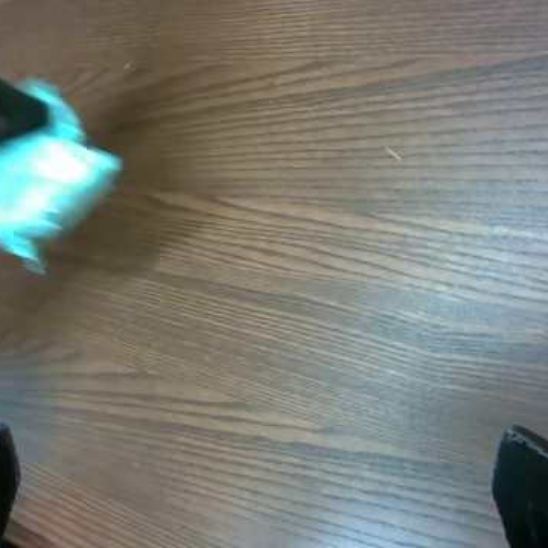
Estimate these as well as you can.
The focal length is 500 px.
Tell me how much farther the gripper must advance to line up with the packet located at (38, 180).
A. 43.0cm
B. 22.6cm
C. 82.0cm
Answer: B.
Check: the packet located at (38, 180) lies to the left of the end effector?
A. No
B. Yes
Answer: B.
